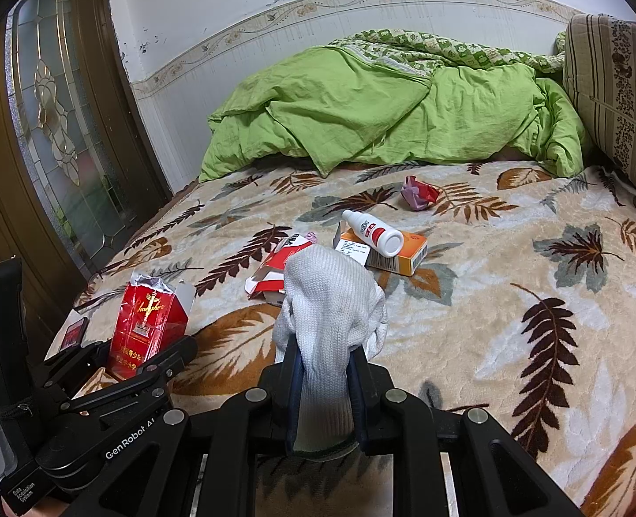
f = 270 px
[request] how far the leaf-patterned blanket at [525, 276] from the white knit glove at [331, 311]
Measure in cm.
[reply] 24.4
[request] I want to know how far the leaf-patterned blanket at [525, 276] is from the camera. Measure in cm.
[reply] 22.3
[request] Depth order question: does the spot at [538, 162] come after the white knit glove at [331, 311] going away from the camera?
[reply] yes
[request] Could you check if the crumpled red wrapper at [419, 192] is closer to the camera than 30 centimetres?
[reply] no
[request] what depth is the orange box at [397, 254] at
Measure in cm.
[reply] 27.4
